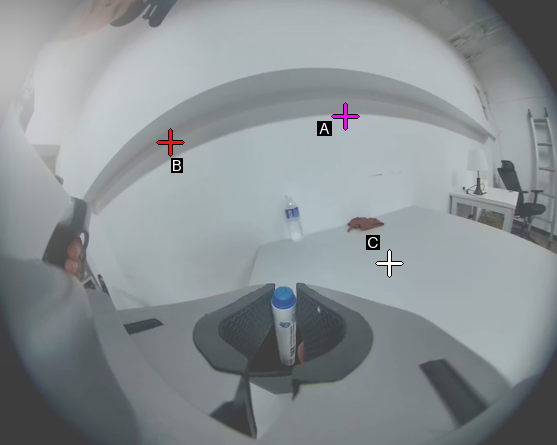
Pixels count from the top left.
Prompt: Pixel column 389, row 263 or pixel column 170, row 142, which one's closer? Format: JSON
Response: {"estimate": "pixel column 389, row 263"}

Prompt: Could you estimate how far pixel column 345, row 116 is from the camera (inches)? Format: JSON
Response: {"estimate_in": 19.6}

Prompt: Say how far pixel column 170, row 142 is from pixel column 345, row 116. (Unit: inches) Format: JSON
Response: {"estimate_in": 35.5}

